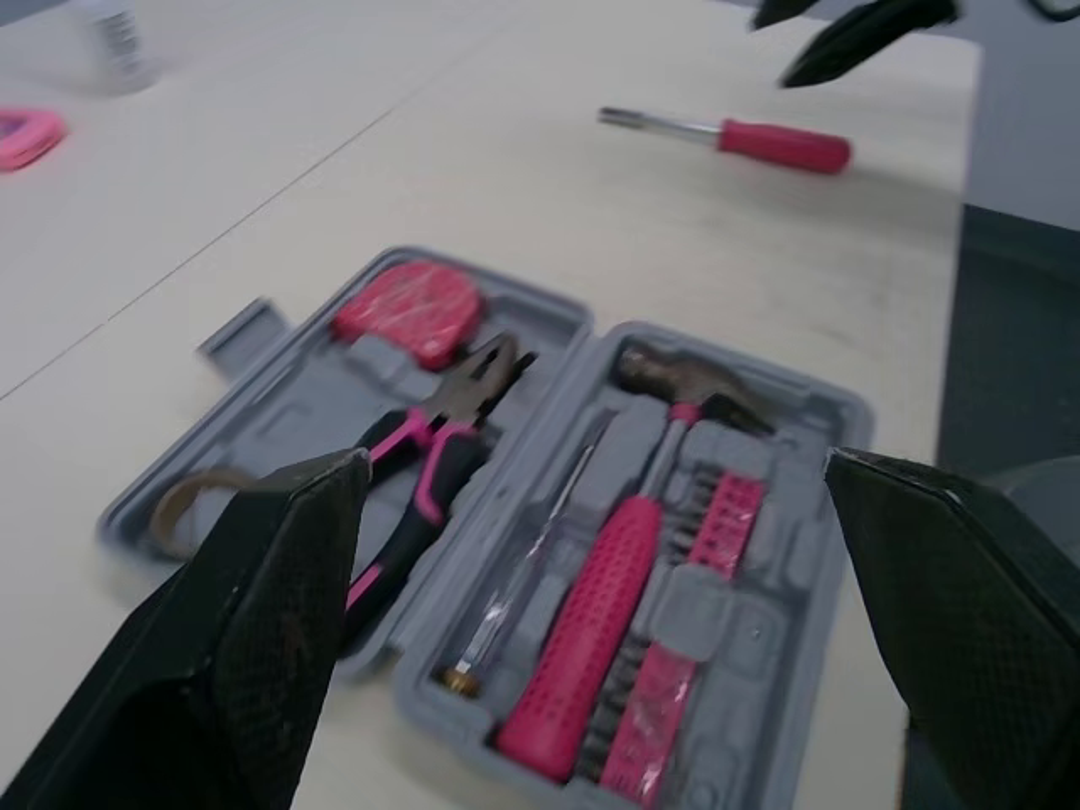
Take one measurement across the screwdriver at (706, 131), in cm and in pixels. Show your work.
True size ≈ 17.7 cm
Endpoints: (599, 111), (850, 158)
Size in the image = √((850 − 599)² + (158 − 111)²) = 255 px
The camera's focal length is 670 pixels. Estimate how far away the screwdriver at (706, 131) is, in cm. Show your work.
Depth = focal length × true size ÷ size in the image = 670 × 17.7 ÷ 255 = 46.5 cm
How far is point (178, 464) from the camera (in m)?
0.253
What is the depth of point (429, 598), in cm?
21.9
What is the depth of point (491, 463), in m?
0.257
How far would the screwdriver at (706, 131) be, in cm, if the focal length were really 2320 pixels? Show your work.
Depth = focal length × true size ÷ size in the image = 2320 × 17.7 ÷ 255 = 161.0 cm
